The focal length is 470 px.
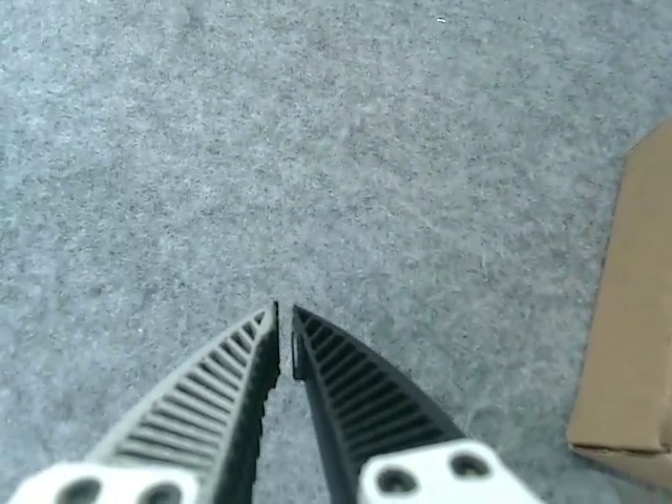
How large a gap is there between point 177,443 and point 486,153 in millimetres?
201

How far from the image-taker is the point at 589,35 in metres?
0.263

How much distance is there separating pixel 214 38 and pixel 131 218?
0.341 feet

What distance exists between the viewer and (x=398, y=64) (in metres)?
0.241

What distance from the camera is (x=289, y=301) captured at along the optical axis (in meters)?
0.201

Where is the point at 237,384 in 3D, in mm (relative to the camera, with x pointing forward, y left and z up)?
(97, 20, -26)

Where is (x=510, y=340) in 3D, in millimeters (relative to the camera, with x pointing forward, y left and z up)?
(204, -75, -36)

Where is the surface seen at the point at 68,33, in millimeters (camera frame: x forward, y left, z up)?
(239, 134, 113)

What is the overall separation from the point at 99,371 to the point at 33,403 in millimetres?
28

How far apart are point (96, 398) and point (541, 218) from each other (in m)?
0.211

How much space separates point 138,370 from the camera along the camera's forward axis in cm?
19.0

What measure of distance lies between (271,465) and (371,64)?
19.2cm

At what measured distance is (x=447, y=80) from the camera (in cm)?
24.2

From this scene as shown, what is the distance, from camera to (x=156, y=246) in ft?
0.677

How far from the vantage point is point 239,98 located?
0.231 metres

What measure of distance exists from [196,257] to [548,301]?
0.158 m

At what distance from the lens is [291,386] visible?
190 millimetres

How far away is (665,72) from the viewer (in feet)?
0.869
